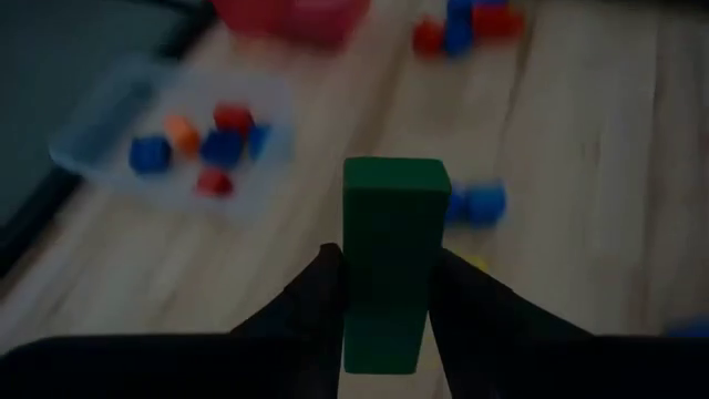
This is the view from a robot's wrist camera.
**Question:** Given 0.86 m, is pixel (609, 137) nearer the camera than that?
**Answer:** Yes.

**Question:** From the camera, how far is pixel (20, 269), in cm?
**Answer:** Approx. 32.5 cm.

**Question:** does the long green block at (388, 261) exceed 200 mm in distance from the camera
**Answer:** No.

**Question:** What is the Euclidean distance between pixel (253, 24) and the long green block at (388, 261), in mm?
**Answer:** Approx. 435 mm.

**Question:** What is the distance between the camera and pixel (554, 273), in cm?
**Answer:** Approx. 29.5 cm.

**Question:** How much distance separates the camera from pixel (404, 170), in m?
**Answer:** Approx. 0.087 m.

